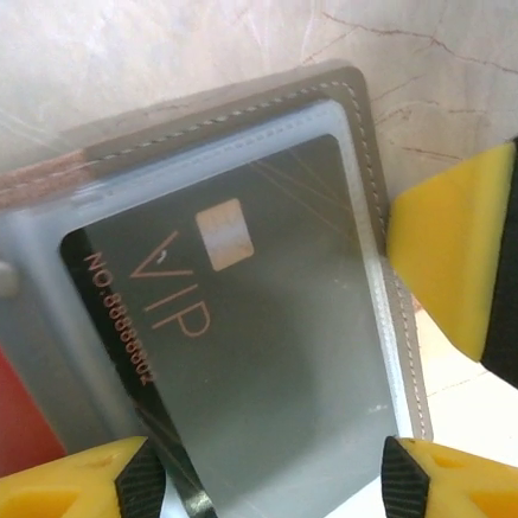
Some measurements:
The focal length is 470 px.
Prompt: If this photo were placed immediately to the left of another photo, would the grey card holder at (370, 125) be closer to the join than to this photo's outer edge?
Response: yes

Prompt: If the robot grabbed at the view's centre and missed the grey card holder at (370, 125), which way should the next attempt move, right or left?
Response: right

